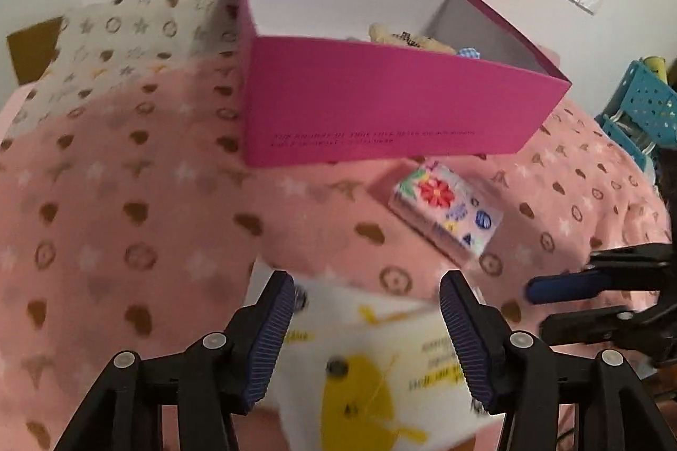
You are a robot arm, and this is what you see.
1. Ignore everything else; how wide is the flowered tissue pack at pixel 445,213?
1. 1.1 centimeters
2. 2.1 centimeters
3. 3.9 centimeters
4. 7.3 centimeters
4. 7.3 centimeters
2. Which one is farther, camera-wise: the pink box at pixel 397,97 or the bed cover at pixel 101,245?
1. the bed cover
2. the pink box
2. the pink box
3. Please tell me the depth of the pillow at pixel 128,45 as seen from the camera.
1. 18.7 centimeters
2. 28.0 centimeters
2. 28.0 centimeters
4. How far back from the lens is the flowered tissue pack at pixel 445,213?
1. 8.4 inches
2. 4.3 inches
1. 8.4 inches
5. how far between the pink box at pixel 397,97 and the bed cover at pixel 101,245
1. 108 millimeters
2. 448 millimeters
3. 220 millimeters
3. 220 millimeters
